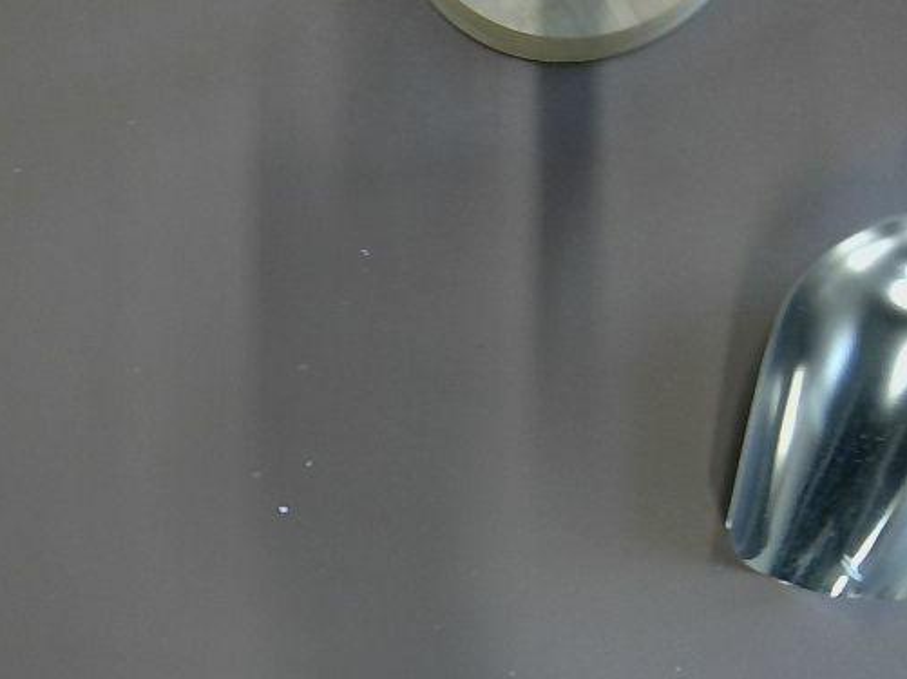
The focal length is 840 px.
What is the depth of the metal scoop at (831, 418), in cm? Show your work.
True size ≈ 13.0 cm
Endpoints: (831, 250), (831, 594)
Size in the image = 594 − 250 = 344 px
Distance from the camera = focal length × true size / size in the image = 840 × 13.0 / 344 = 31.7 cm
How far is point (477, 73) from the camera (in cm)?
36.0
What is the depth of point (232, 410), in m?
0.373
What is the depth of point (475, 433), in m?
0.358
